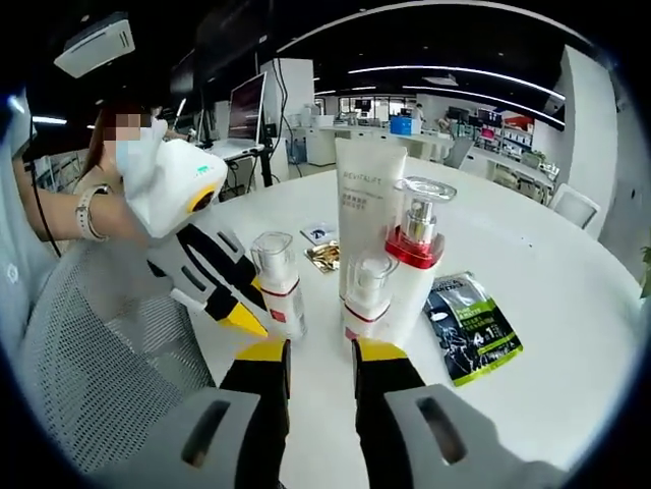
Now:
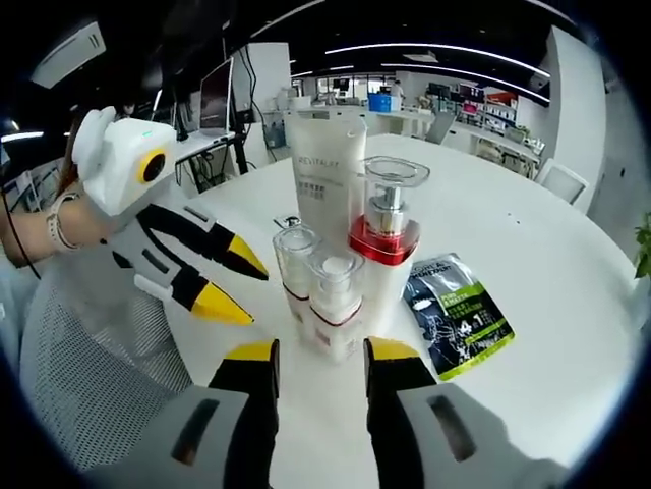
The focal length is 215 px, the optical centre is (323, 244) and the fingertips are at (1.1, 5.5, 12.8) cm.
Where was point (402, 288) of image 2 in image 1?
[426, 293]
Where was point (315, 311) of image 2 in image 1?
[348, 306]
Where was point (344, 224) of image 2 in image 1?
[382, 231]
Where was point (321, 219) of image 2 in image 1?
[361, 227]
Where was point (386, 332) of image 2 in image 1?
[407, 336]
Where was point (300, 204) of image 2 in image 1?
[341, 214]
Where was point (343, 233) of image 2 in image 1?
[381, 239]
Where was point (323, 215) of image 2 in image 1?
[363, 224]
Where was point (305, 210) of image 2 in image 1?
[346, 219]
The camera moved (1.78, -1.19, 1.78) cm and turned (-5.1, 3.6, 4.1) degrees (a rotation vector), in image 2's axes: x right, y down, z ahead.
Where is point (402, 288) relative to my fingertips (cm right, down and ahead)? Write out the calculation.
In image 1: (426, 293)
Lens distortion: small
Without the rotation = (426, 293) rotated by (5.1, -3.6, -4.1) degrees = (411, 266)
Disparity in y = 266 - 288 = -22 px
Pixels from centre = 266 - 244 = 22 px
Depth = (focal length · move down - pixels from centre · move ahead) / disparity = (215 · (-1.19) - 22 · 1.78) / (-22) = (-255.85 - 39.16) / (-22) = -295.01 / (-22) = 13.4 cm
Right of the camera ≈ 5.3 cm
Down from the camera ≈ 3.0 cm
From the fingertips = (right, down, depth) - fingertips = (5.3, 3.0, 13.4) - (1.1, 5.5, 12.8) = (4.2, -2.5, 0.6) cm
Between the fingers? no
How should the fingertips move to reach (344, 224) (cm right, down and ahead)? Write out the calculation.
In image 1: (382, 231)
Lens distortion: small
Without the rotation = (382, 231) rotated by (5.1, -3.6, -4.1) degrees = (366, 208)
Disparity in x = 366 - 344 = 22 px
Pixels from centre = 366 - 323 = 43 px
Depth = (focal length · move right - pixels from centre · move ahead) / disparity = (215 · 1.78 - 43 · 1.78) / 22 = (382.7 - 76.54) / 22 = 306.16 / 22 = 13.9 cm
Right of the camera = (x - centre x) · depth / focal length = (344 - 323) · 13.9 / 215 = 1.4 cm
Down from the camera = (y - centre y) · depth / focal length = (224 - 244) · 13.9 / 215 = -1.3 cm
From the fingertips = (right, down, depth) - fingertips = (1.4, -1.3, 13.9) - (1.1, 5.5, 12.8) = (0.3, -6.8, 1.1) cm
Between the fingers? no
